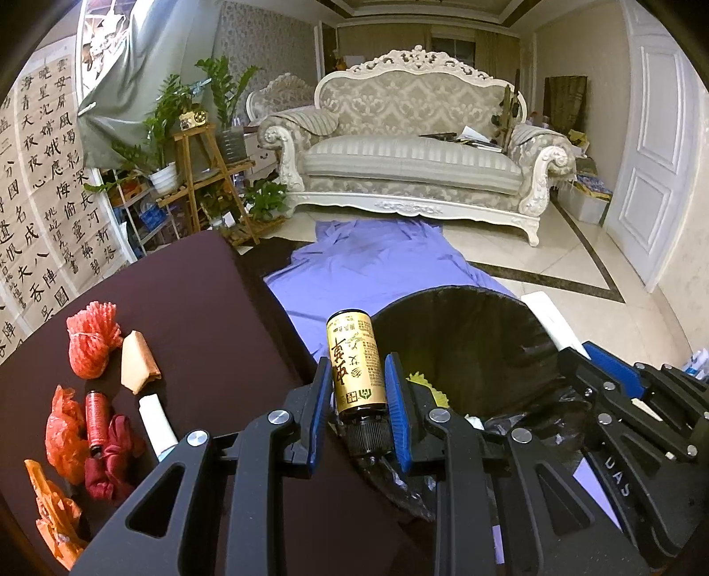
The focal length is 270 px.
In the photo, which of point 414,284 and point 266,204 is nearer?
point 414,284

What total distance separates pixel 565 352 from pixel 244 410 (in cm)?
19.4

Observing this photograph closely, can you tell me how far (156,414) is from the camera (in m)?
0.128

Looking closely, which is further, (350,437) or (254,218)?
(254,218)

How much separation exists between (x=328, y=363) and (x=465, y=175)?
140.4cm

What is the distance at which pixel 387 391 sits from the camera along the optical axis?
101 millimetres

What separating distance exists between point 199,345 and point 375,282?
1.003 m

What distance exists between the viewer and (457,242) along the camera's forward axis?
1389mm

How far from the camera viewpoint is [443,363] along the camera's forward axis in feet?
1.198

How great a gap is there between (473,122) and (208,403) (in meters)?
2.061

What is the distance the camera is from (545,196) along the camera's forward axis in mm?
1146

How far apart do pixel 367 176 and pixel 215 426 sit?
1473mm

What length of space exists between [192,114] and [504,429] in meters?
1.548

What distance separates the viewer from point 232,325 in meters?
0.200

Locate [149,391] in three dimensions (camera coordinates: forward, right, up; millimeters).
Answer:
(150, -157, -69)

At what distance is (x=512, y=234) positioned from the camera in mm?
1455

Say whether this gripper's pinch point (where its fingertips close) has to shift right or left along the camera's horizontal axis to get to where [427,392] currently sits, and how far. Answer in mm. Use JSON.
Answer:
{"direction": "right", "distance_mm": 25}

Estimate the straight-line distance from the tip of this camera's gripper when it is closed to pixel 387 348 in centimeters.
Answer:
19.7

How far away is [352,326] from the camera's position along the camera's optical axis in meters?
0.127

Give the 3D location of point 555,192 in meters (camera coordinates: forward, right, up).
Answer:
(1.976, 1.899, 1.032)

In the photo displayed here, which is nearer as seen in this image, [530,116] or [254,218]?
[254,218]

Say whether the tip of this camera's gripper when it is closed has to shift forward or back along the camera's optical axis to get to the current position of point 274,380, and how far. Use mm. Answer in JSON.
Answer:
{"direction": "forward", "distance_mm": 33}

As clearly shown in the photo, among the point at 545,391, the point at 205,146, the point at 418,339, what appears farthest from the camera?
the point at 205,146

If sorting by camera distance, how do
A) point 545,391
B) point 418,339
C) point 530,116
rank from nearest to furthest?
point 545,391
point 418,339
point 530,116

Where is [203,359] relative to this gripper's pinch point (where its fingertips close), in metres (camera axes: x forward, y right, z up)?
(0.044, -0.115, -0.010)

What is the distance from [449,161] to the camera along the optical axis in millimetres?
1210

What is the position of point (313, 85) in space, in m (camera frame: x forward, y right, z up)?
(3.191, -0.709, 3.287)
